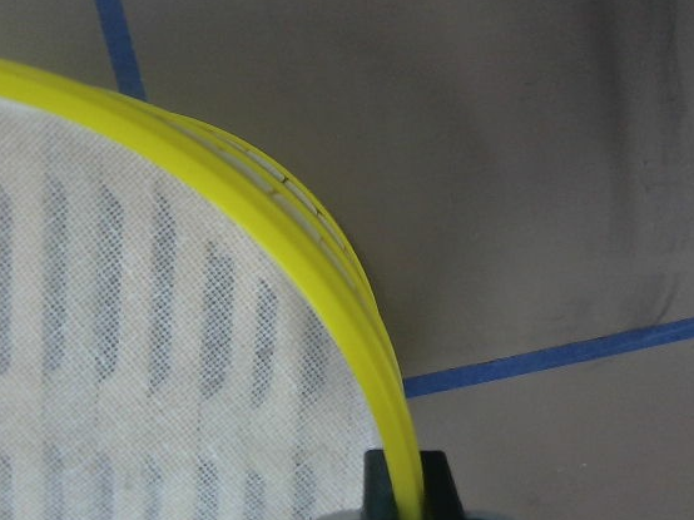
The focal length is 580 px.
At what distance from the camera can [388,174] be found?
0.802 feet

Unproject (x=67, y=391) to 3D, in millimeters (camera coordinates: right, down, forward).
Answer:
(-76, 36, 158)

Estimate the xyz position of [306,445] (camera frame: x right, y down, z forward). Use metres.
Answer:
(-0.011, 0.050, 0.157)

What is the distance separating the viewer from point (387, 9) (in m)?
0.232

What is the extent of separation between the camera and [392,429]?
12.2cm

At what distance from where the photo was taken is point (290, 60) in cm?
23.5

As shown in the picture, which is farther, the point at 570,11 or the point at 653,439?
the point at 653,439

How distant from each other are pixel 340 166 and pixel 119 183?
114mm

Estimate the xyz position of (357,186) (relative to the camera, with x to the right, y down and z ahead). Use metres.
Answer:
(0.005, -0.031, 0.245)

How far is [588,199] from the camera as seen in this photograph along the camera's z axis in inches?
9.76

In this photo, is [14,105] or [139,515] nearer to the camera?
[14,105]

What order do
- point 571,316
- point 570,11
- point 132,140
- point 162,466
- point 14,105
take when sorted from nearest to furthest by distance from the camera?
point 132,140
point 14,105
point 162,466
point 570,11
point 571,316

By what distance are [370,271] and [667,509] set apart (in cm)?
19.2

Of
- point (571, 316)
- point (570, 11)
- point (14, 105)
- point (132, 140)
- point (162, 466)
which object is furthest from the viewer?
point (571, 316)

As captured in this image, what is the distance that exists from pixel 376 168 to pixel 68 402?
145mm

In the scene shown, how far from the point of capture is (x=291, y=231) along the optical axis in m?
0.118

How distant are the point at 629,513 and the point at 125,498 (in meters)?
0.239

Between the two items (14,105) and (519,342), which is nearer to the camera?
(14,105)

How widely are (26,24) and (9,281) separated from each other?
131 millimetres

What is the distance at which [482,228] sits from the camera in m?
0.250

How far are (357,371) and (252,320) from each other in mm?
43

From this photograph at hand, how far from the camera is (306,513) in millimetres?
159

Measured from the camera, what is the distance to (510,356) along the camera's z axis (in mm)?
262
